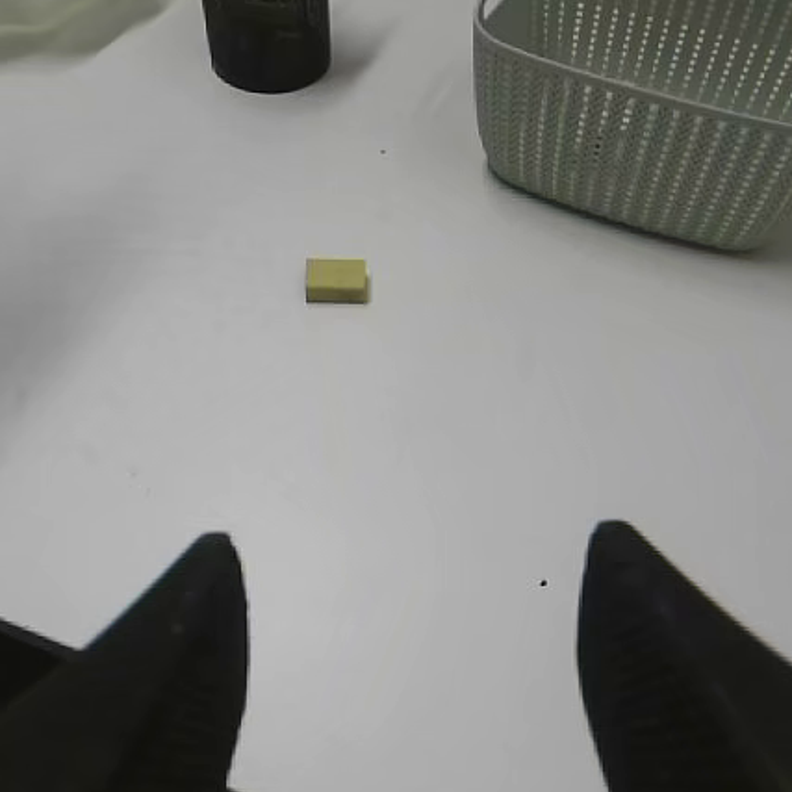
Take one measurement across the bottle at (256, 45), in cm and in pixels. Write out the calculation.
Real size ~ 7.3 cm
Edges: (210, 45), (329, 45)
Size in the image = 329 - 210 = 119 px
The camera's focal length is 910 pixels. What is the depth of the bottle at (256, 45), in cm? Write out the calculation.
Distance from the camera = focal length * real size / size in the image = 910 * 7.3 / 119 = 55.8 cm
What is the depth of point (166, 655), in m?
0.087
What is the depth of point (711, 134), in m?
0.436
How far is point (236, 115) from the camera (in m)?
0.555
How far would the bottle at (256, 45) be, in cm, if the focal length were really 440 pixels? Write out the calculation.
Distance from the camera = focal length * real size / size in the image = 440 * 7.3 / 119 = 27.0 cm
